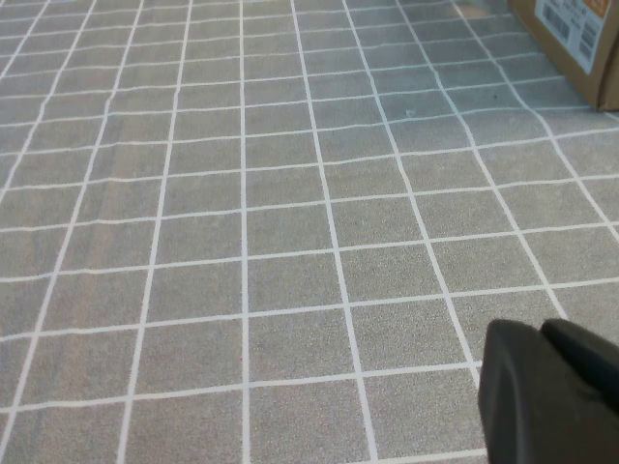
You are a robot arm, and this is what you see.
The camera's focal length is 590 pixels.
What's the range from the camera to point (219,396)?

~249 mm

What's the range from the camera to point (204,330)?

~275 mm

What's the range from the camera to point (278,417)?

~241 mm

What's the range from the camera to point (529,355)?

~93 mm

